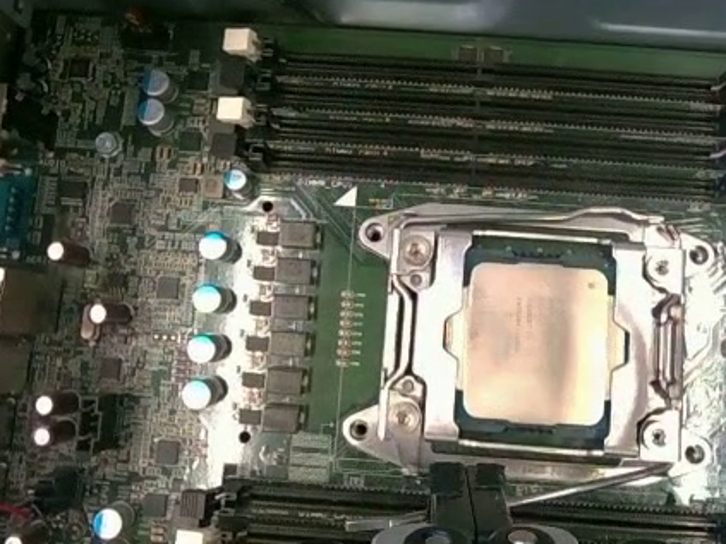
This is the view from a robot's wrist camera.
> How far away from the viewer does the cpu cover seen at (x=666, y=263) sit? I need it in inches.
7.3 in.
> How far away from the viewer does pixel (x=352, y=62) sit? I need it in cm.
20.0 cm.
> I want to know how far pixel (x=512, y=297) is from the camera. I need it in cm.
18.6 cm.
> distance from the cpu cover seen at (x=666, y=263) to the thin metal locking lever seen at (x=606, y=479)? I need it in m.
0.062 m.
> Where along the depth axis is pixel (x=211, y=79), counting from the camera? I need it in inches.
8.2 in.
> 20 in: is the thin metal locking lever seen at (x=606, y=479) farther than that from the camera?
Nope.
